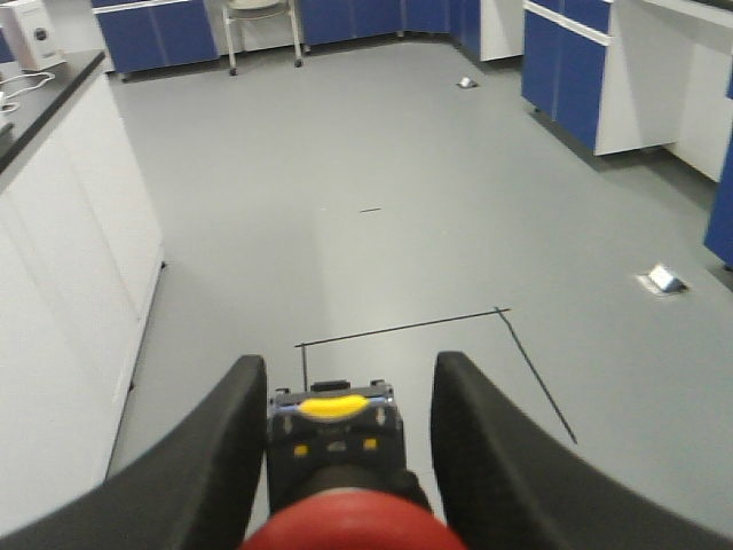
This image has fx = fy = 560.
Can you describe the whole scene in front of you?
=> I see a wide, mostly empty grey floor with blue and white cabinets around its edges and a dark-topped white counter on the left. Two small silver fittings sit on the floor towards the right. My two black gripper fingers are at the bottom, with a rounded red object and a black and yellow piece between them.
Depth to the surface at (x=691, y=20), please. Measure in feet.
=> 6.6
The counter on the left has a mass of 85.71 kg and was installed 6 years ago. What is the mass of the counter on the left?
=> The counter on the left has a mass of 85.71 kg.
Estimate the camera's range to the red cap @ (x=349, y=529). Measure in feet.
=> 0.3
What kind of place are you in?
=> I am in an indoor room that looks like a lab or workroom.
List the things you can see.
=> cabinets, counter, white box-shaped device, cable, seat legs, silver floor fittings, rounded red object, black and yellow piece, gripper fingers
How far does the point @ (x=336, y=442) lie from the point of view of this shot, in feet?
=> 0.4
